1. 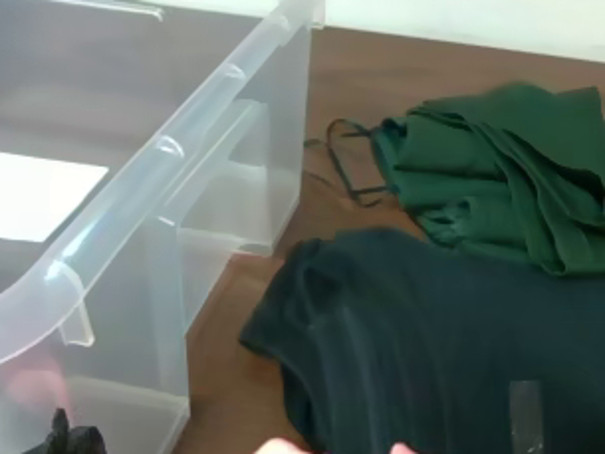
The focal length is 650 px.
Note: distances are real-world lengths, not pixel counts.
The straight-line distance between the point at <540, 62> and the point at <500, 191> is 285 millimetres.
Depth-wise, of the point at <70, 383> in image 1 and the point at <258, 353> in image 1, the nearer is the point at <70, 383> in image 1.
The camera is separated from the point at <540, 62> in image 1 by 558 millimetres.
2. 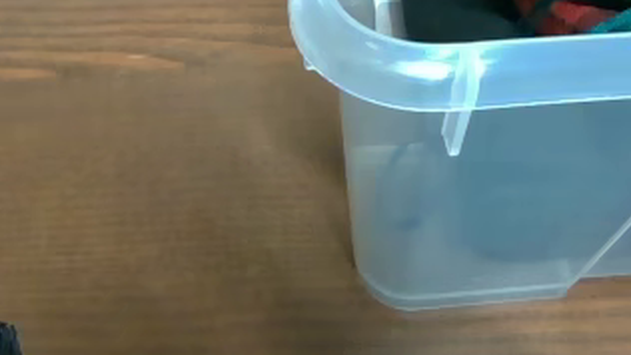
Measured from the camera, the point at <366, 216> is 197 millimetres away.
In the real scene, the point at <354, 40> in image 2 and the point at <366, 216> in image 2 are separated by 82 millimetres, point to point.
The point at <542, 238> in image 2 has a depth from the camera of 196 millimetres.
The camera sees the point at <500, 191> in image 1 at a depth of 330 millimetres.
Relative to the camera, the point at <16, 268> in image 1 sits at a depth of 348 millimetres.
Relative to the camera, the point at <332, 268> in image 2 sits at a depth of 249 millimetres.
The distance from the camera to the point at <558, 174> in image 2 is 165 millimetres.
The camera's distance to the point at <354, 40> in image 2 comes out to 125 millimetres.
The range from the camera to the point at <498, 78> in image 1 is 532 millimetres.
